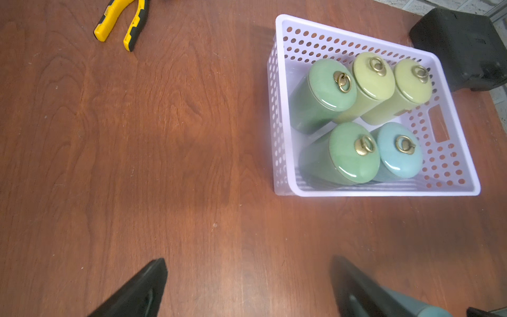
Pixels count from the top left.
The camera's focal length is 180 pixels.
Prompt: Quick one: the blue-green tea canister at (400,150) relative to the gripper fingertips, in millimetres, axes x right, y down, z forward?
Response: (204, -65, 146)

